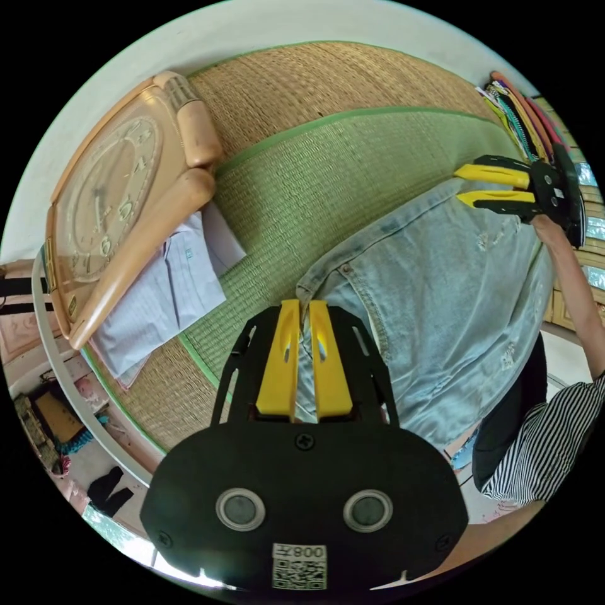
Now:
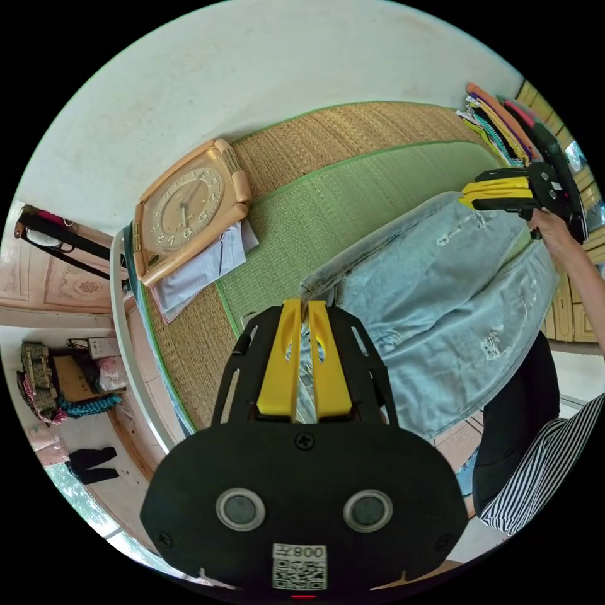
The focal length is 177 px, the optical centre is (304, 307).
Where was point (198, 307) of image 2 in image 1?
[161, 369]
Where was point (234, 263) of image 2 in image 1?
[202, 304]
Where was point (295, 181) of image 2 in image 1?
[306, 124]
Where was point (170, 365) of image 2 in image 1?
[153, 433]
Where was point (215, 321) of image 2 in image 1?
[195, 389]
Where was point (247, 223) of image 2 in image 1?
[216, 213]
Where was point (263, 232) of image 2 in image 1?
[249, 227]
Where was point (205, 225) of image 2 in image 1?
[131, 225]
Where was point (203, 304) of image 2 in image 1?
[166, 365]
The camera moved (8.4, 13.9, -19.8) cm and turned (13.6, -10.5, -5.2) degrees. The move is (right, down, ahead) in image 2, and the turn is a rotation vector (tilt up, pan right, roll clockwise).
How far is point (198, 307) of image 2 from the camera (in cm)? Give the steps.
Same point in image 1: (161, 369)
Lens distortion: too large to triangulate
Depth ≈ 43.7 cm
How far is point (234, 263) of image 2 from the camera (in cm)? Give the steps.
Same point in image 1: (202, 304)
Lens distortion: too large to triangulate
Depth ≈ 39.5 cm
